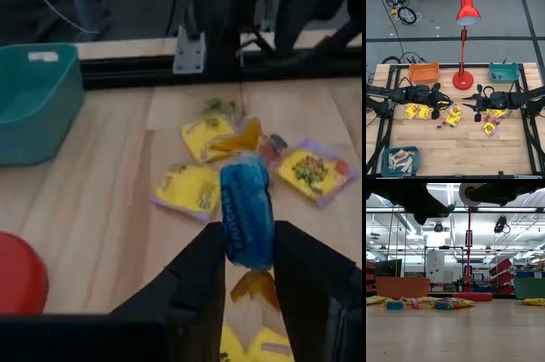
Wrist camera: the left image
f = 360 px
**I'm curious how long the blue wrapped candy at (244, 209) is. I need it in centimeters.**
3.1 centimetres

**What does the blue wrapped candy at (244, 209) measure across? I need it in centimeters.**
1.4 centimetres

